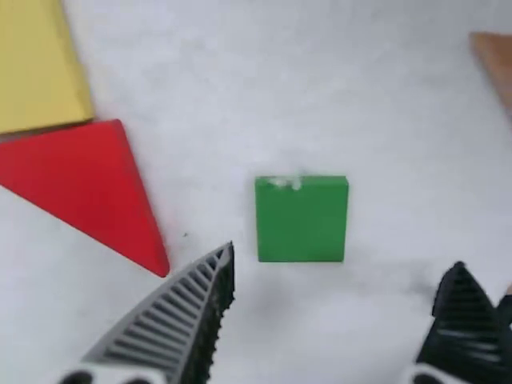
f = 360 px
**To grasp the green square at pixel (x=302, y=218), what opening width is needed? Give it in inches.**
Roughly 1.4 inches.

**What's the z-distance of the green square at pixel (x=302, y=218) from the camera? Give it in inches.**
Roughly 5.5 inches.

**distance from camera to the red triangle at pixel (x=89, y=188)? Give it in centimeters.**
Roughly 14.2 centimeters.

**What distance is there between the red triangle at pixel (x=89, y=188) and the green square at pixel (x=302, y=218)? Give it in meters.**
Roughly 0.084 meters.

